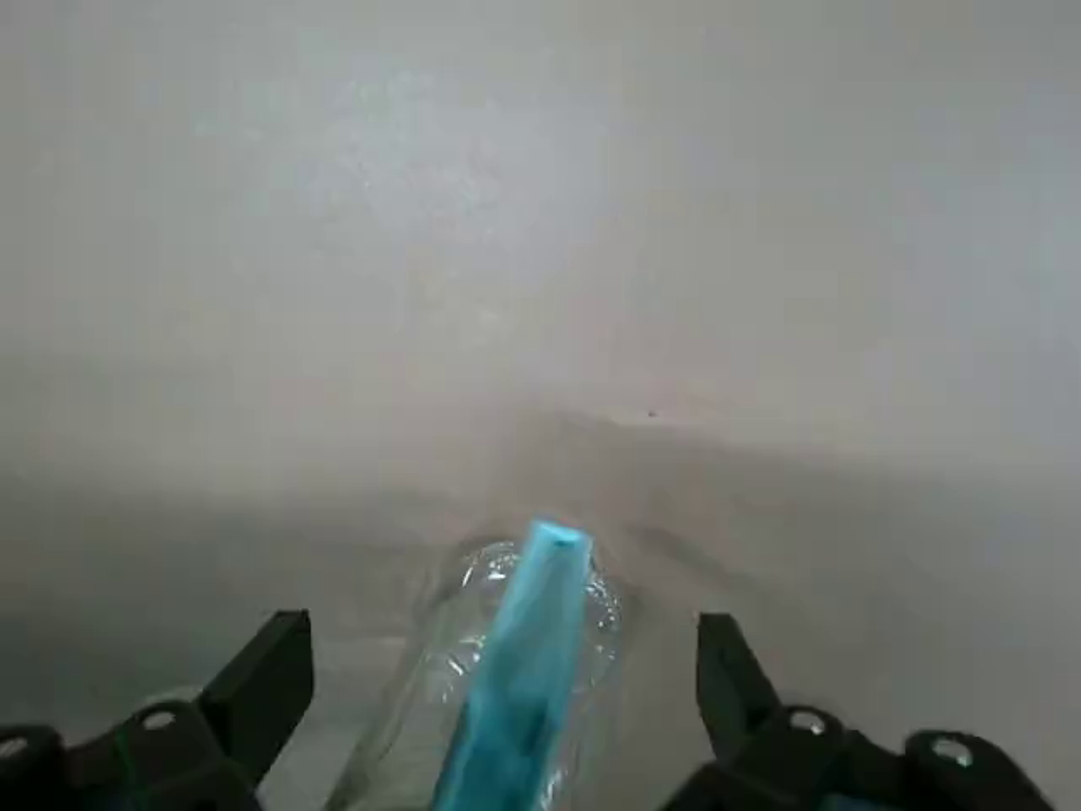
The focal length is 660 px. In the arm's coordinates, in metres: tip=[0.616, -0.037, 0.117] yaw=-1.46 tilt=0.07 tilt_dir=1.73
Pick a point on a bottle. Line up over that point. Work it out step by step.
Bottle: pixel (516, 678)
Going straight down, the gripper lands at: (549, 499)
Gap right in the image ≈ -0.008 m
Gap up in the image ≈ -0.049 m
Image right, in the arm's axes = (cos(yaw), sin(yaw)) = (cos(-1.46), sin(-1.46)) = (0.111, -0.994)
Image up, in the arm's axes = (-sin(yaw), cos(yaw)) = (0.994, 0.111)
Move = gap right × image right + gap up × image up = -0.008 × (0.111, -0.994) + (-0.049) × (0.994, 0.111) = (-0.050, 0.003) m
Goal = tip + move = (0.616, -0.037) + (-0.050, 0.003) = (0.566, -0.034) m
Distance to move = √((-0.050)² + 0.003²) = 0.050 m
Already lined up (within 0.02 m)? 0.050 ≥ 0.02, so no
